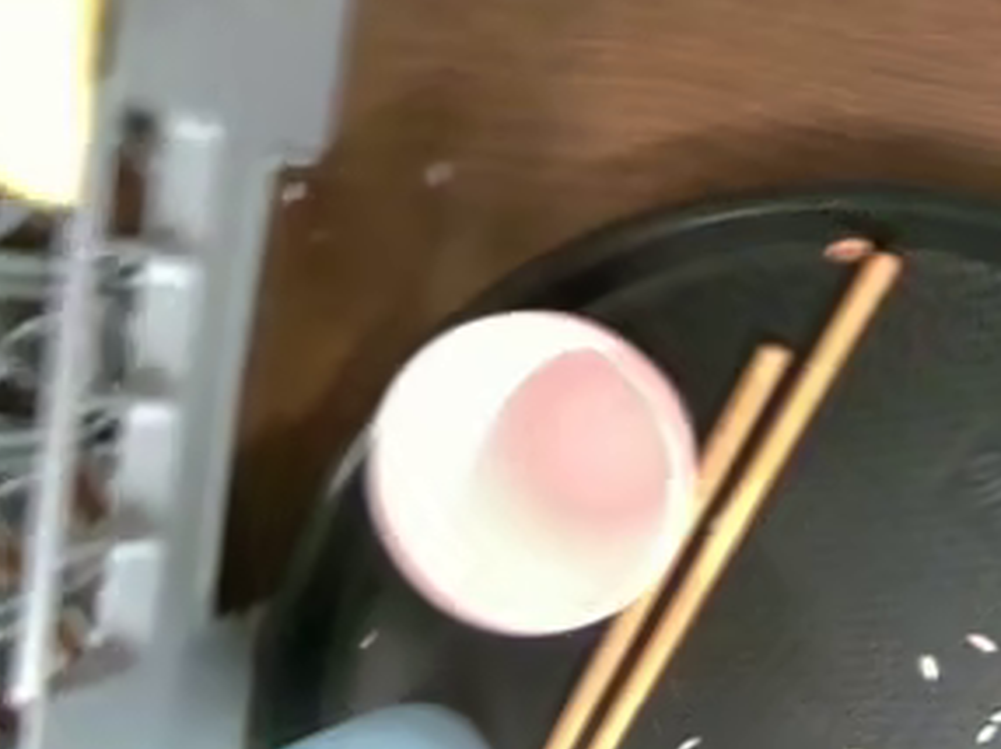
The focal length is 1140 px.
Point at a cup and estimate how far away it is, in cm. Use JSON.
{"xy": [533, 425], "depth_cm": 32.0}
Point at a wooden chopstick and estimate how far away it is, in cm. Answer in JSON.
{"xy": [876, 278], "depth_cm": 32.8}
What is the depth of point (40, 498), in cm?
28.2
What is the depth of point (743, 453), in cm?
34.3
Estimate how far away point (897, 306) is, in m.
0.332
